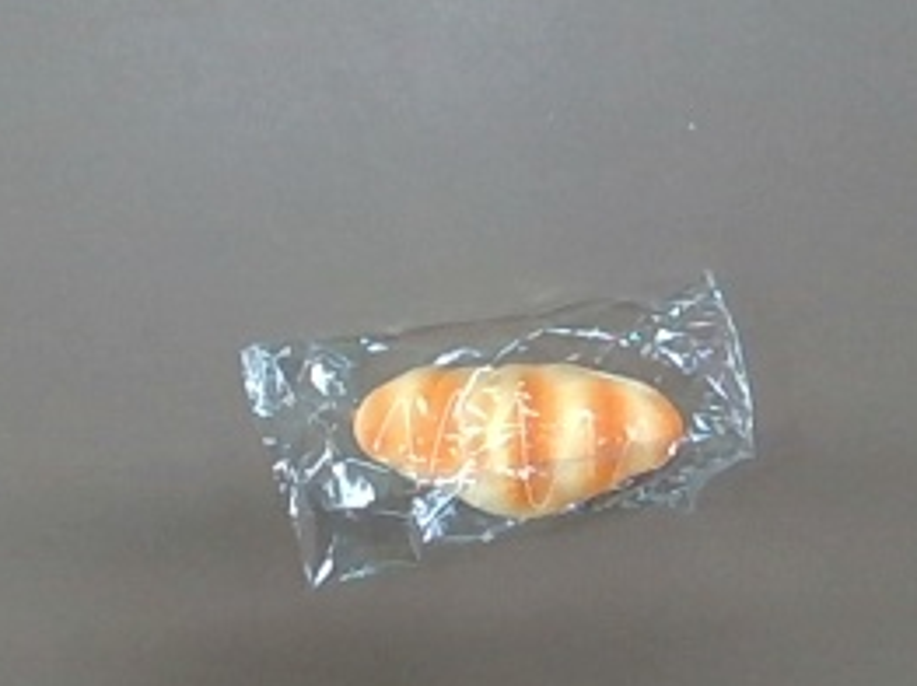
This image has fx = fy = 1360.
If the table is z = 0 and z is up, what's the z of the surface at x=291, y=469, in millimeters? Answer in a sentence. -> The surface at x=291, y=469 is 0 millimetres above the table.
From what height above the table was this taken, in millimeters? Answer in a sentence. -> The camera is 559 millimetres above the table.
